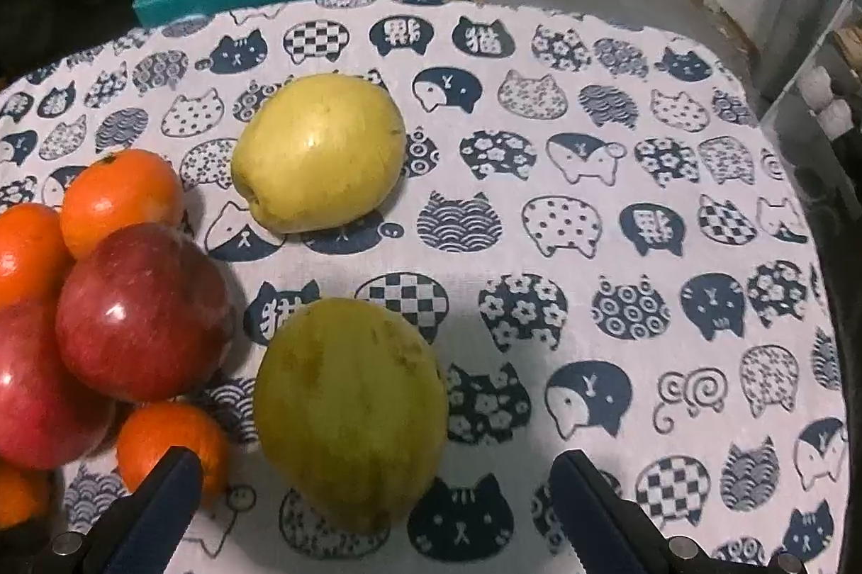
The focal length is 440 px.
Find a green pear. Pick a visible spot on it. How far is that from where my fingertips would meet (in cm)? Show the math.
Where the fingertips would meet: pixel (379, 454), depth ~ 12.9 cm
Green pear: pixel (349, 413), depth ~ 11.9 cm
Ahead = object depth - fingertip depth = 11.9 - 12.9 = -1.0 cm
Right of the fingertips ~ -0.8 cm
Down from the fingertips ~ -1.5 cm
Total distance = sqrt(ahead**2 + right**2 + down**2) = sqrt((-1.0)**2 + (-0.8)**2 + (-1.5)**2) = 2.0 cm
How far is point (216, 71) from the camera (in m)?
0.232
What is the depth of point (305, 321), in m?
0.136
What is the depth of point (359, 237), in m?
0.205
